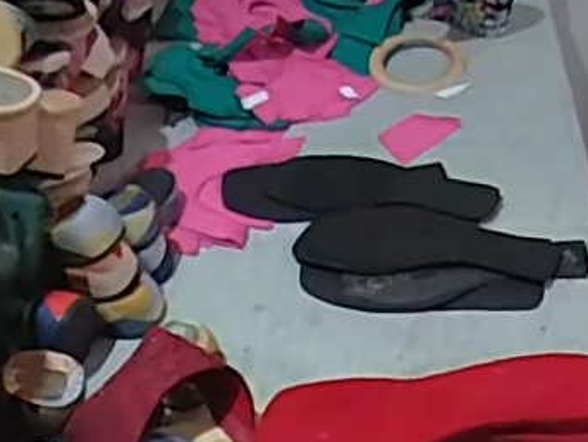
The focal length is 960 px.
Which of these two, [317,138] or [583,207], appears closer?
[583,207]

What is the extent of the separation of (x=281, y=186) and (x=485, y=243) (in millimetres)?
203

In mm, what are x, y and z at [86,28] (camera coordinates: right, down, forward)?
(-182, -170, 855)

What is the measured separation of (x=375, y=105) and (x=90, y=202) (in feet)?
1.165

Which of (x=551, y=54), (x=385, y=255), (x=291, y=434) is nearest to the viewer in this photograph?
(x=291, y=434)

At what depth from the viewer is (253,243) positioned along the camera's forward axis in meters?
0.853

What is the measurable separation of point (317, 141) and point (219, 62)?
6.01 inches

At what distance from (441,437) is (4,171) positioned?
1.215 ft

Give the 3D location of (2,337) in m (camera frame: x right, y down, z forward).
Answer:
(-0.210, 0.084, 0.715)

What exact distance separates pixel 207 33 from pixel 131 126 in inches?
8.45

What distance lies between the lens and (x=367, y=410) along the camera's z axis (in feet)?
2.174

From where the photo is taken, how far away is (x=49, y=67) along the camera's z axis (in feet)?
2.613

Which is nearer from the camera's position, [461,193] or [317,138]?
[461,193]

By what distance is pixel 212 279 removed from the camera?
32.46 inches

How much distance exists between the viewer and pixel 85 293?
76.8cm

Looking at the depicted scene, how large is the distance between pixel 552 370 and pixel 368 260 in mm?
213

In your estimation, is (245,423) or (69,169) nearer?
(245,423)

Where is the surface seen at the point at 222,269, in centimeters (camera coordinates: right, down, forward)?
(-6.1, 4.1, 83.5)

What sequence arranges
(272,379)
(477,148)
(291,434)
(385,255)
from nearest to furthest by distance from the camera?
(291,434), (272,379), (385,255), (477,148)

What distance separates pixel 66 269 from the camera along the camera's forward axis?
763 millimetres

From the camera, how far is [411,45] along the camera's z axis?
1.064m

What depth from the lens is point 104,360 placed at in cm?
79.8

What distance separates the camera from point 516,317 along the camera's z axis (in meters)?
0.742
